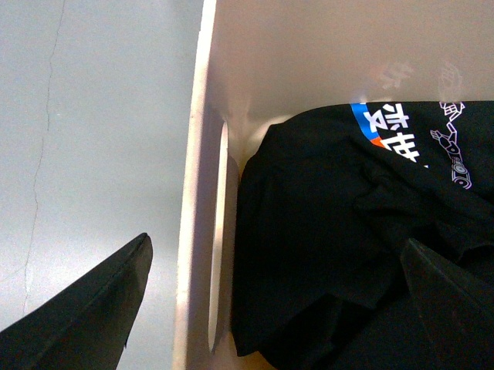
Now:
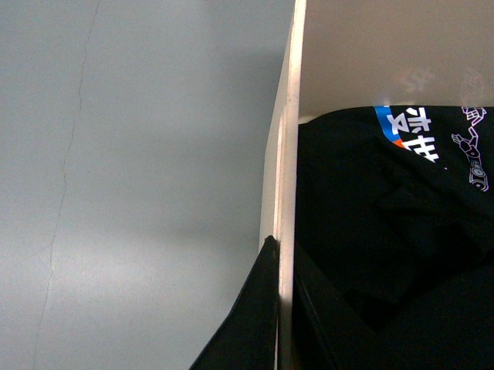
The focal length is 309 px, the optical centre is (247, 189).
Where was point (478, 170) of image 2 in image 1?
[460, 167]
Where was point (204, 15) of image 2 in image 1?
[171, 18]
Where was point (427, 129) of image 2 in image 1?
[405, 125]
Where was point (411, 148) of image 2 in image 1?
[390, 146]
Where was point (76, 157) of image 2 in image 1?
[47, 174]
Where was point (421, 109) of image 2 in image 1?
[397, 105]
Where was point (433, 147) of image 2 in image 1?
[413, 144]
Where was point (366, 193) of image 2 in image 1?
[343, 197]
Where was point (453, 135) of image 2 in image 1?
[432, 131]
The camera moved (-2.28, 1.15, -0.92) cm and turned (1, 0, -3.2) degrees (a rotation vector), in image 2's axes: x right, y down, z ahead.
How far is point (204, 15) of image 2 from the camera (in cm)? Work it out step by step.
In image 1: (171, 18)
Lens distortion: small
With the camera's turn undone = (171, 18) rotated by (-1, 0, 3.2) degrees = (181, 21)
Shift in x = 181 - 204 = -23 px
Pixels from centre = 181 - 247 = -66 px
Depth = (focal length × move right - pixels from centre × move ahead) / shift = (309 × (-2.28) - (-66) × (-0.92)) / (-23) = (-704.52 - 60.72) / (-23) = -765.24 / (-23) = 33.3 cm
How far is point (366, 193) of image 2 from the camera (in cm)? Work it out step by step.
In image 1: (343, 197)
Lens distortion: small
With the camera's turn undone = (343, 197) rotated by (-1, 0, 3.2) degrees = (342, 208)
Shift in x = 342 - 366 = -24 px
Pixels from centre = 342 - 247 = 95 px
Depth = (focal length × move right - pixels from centre × move ahead) / shift = (309 × (-2.28) - 95 × (-0.92)) / (-24) = (-704.52 - (-87.4)) / (-24) = -617.12 / (-24) = 25.7 cm
